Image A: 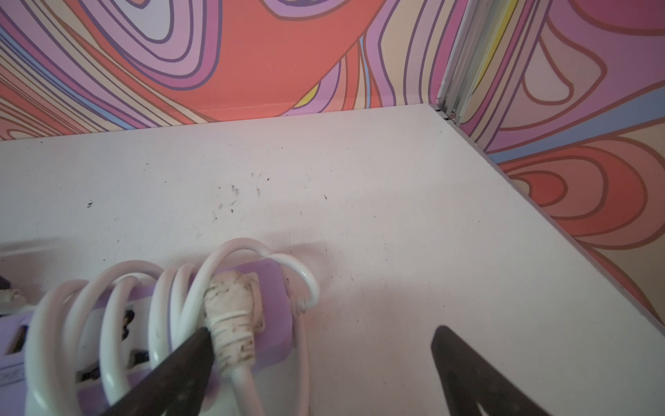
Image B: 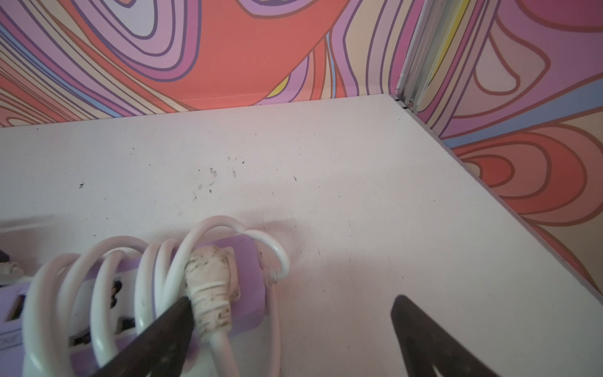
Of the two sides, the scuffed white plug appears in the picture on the left.
